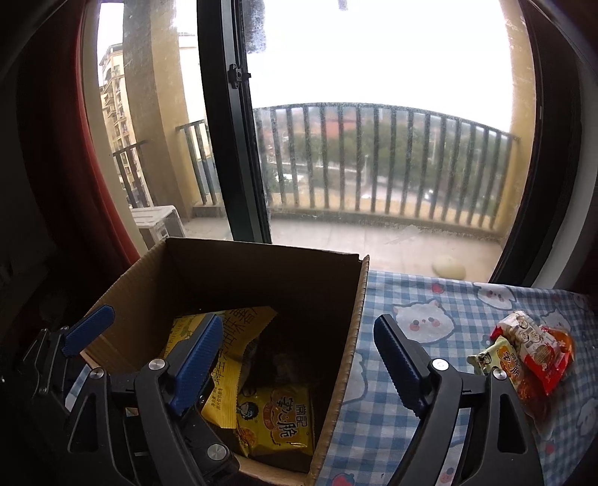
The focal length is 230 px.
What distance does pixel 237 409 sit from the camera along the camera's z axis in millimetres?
193

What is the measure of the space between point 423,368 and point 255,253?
7.49 inches

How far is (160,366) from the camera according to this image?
0.240ft

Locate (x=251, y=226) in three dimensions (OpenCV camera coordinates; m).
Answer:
(-0.121, -0.077, 0.585)

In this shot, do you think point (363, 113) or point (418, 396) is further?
point (363, 113)

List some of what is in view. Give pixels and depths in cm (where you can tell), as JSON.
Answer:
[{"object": "small yellow snack pack", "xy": [279, 421], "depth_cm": 18.4}, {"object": "glass balcony door", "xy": [232, 150]}, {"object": "railing", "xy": [392, 165], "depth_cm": 47.1}, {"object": "table", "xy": [430, 299], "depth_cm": 33.2}]

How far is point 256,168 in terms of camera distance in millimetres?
544

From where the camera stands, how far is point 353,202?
56.1 cm

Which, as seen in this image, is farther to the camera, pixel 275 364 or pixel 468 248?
pixel 468 248

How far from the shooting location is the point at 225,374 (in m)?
0.19

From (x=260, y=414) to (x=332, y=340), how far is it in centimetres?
12.2

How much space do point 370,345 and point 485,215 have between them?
48.6cm

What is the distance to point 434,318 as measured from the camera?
302 millimetres

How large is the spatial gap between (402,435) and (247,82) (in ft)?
2.27

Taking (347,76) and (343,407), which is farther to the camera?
(347,76)

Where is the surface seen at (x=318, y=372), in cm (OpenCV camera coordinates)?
(2.4, 13.4, 24.2)

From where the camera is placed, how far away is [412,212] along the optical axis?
0.53 metres

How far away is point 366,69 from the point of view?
34.7 centimetres
